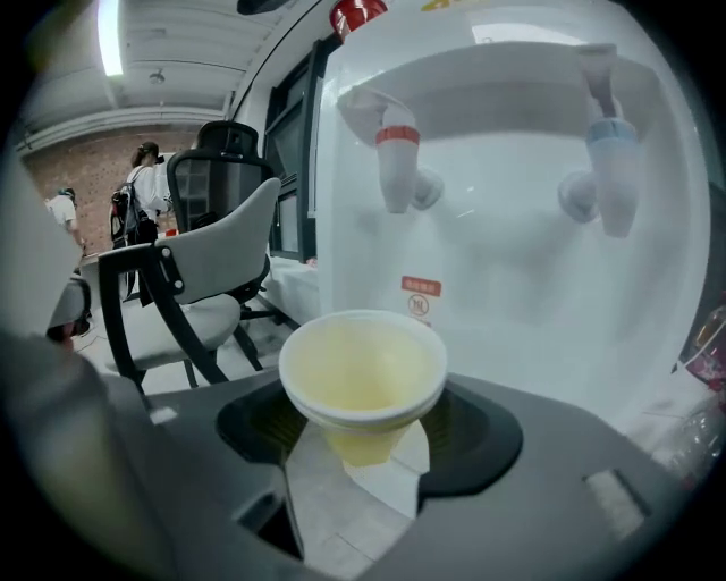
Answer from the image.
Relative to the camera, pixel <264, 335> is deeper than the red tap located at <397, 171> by 933 millimetres.
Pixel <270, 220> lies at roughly 381 millimetres from the camera.
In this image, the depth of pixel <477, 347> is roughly 113 millimetres.
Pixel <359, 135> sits 126 millimetres from the camera.
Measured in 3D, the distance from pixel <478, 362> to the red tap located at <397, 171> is 146 millimetres.
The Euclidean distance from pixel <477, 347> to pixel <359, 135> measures 206 millimetres.
